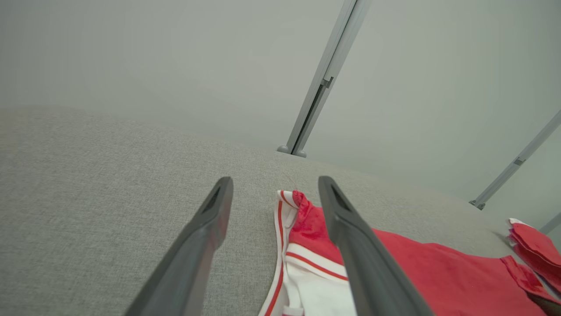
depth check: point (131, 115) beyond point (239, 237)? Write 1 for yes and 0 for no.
1
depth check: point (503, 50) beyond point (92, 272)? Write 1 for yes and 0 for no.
1
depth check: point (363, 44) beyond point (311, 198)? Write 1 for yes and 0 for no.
1
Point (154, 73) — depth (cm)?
57.8
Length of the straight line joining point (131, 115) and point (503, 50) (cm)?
120.0
